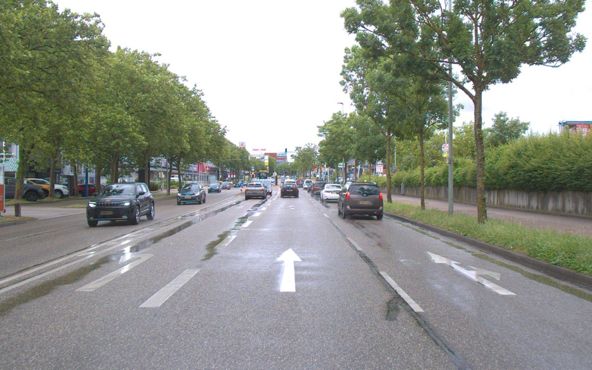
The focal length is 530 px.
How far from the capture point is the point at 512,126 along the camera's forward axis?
103 ft

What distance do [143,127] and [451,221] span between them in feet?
111

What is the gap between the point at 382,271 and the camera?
9655 millimetres

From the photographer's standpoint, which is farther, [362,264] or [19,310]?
[362,264]

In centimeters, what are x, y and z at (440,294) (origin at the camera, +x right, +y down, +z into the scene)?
(204, 148, 749)

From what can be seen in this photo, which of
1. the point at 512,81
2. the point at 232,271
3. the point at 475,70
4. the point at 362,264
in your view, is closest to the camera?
the point at 232,271

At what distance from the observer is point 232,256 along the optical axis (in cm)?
1127

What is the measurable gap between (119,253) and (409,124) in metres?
14.9

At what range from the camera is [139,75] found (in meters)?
40.7

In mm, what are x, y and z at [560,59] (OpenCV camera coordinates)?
(8117, -3657, 16046)

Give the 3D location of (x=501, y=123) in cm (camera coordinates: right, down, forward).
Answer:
(1226, -351, 3127)

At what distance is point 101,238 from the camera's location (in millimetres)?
15293

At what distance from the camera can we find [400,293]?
294 inches

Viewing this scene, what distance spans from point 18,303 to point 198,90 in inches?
1941

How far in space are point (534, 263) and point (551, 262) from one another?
612 mm

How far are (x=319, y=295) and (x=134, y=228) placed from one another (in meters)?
12.5

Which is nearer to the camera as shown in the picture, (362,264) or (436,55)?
(362,264)

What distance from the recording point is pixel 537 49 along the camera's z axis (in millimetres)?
15615

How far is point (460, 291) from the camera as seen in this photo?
782 centimetres

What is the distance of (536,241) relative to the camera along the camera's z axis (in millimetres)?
11263

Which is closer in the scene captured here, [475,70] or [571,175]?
[475,70]

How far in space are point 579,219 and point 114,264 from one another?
635 inches

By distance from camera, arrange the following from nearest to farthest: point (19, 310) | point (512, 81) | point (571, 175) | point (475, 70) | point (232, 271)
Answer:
point (19, 310) < point (232, 271) < point (475, 70) < point (512, 81) < point (571, 175)
